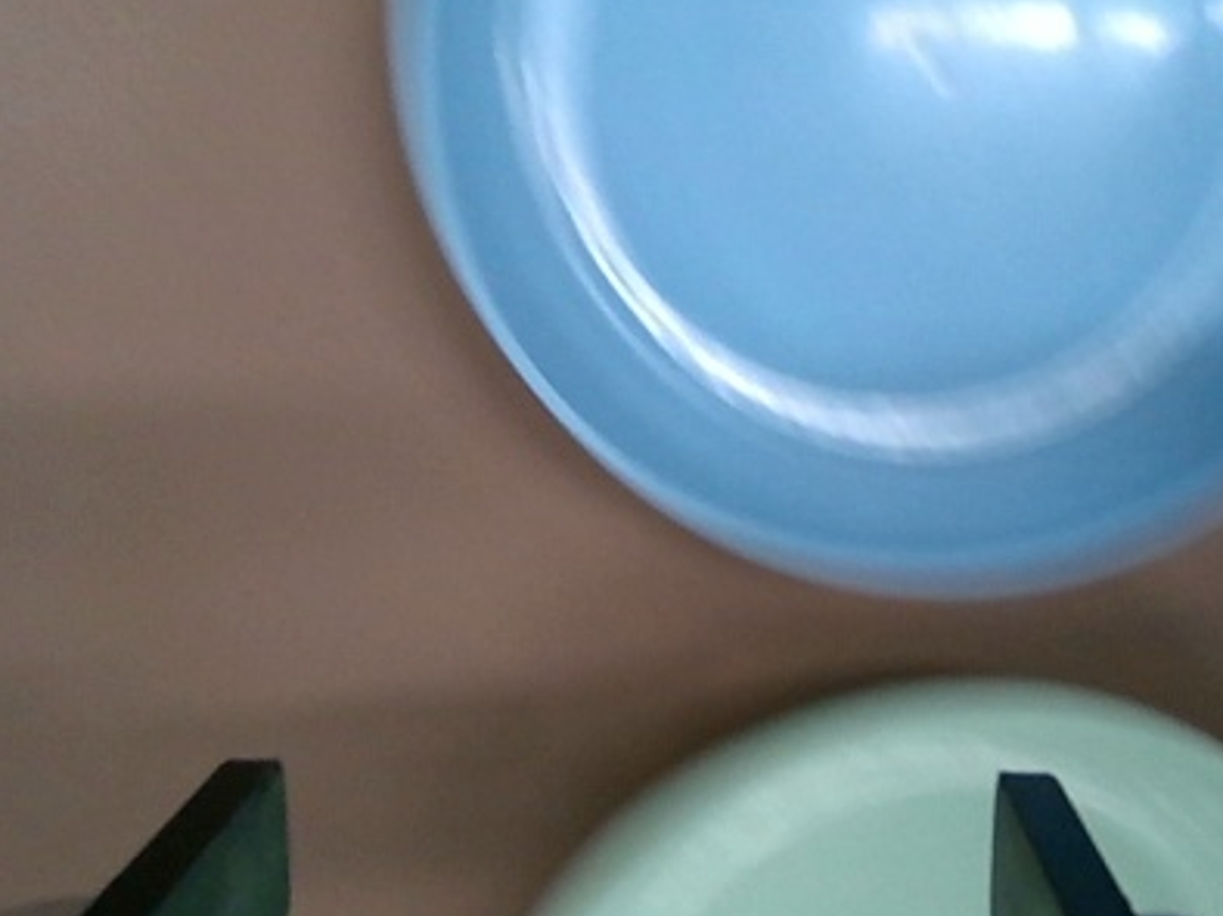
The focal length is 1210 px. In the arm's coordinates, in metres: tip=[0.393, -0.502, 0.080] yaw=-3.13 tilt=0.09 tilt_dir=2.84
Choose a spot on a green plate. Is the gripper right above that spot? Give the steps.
Green plate: pixel (793, 895)
Going straight down, the gripper lands at: (633, 631)
Error right in the picture ≈ 0.032 m
Error up in the picture ≈ -0.058 m
Picture right, in the arm's axes = (cos(yaw), sin(yaw)) = (cos(-3.13), sin(-3.13)) = (-1.000, -0.012)
Picture up, in the arm's axes = (-sin(yaw), cos(yaw)) = (0.012, -1.000)
Move = error right * picture right + error up * picture up = 0.032 * (-1.000, -0.012) + (-0.058) * (0.012, -1.000) = (-0.033, 0.058) m
Target = tip + move = (0.393, -0.502) + (-0.033, 0.058) = (0.360, -0.444) m
Distance to move = sqrt((-0.033)^2 + 0.058^2) = 0.067 m
Lined up (within 0.02 m)? 0.067 >= 0.02, so no
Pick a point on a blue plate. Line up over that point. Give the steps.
Blue plate: pixel (938, 26)
Going straight down, the gripper lands at: (633, 631)
Error right in the picture ≈ 0.062 m
Error up in the picture ≈ 0.119 m
Picture right, in the arm's axes = (cos(yaw), sin(yaw)) = (cos(-3.13), sin(-3.13)) = (-1.000, -0.012)
Picture up, in the arm's axes = (-sin(yaw), cos(yaw)) = (0.012, -1.000)
Move = error right * picture right + error up * picture up = 0.062 * (-1.000, -0.012) + 0.119 * (0.012, -1.000) = (-0.061, -0.120) m
Target = tip + move = (0.393, -0.502) + (-0.061, -0.120) = (0.332, -0.622) m
Distance to move = sqrt((-0.061)^2 + (-0.120)^2) = 0.135 m
Lined up already (within 0.02 m)? 0.135 >= 0.02, so no
